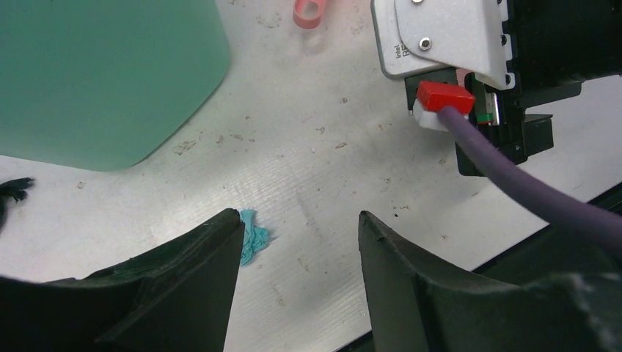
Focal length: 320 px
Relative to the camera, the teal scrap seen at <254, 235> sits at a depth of 0.273 metres.
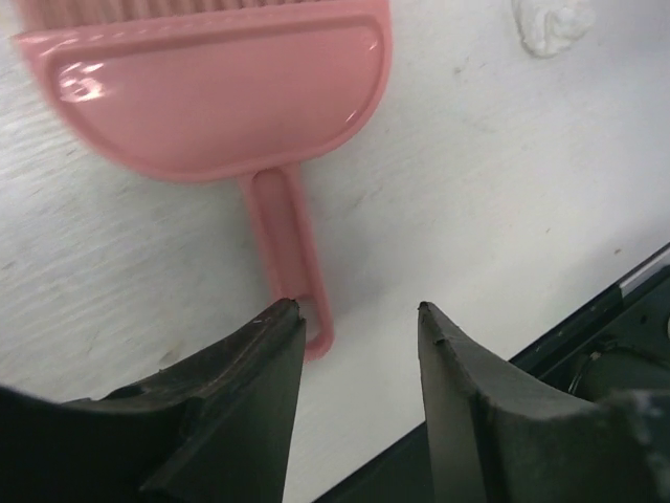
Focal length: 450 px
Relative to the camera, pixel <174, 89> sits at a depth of 0.158 metres.
